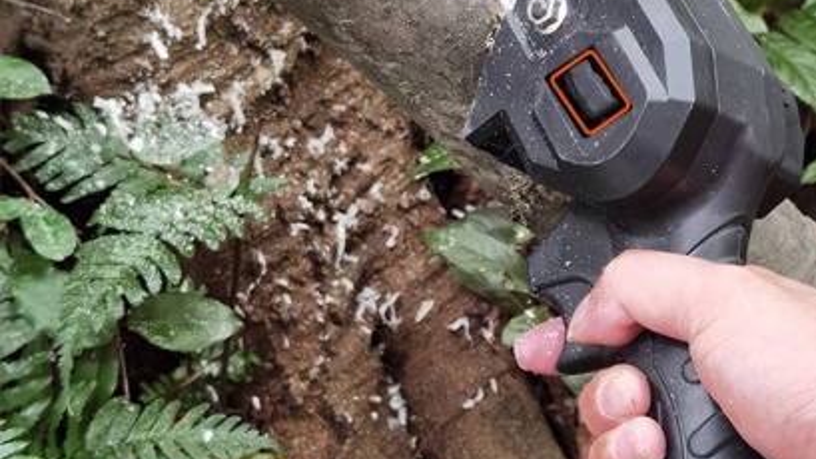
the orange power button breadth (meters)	0.019
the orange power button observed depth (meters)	0.508
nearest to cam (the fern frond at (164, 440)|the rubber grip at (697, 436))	rubber grip
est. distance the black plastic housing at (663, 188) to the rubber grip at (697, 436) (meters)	0.088
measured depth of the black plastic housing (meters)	0.510
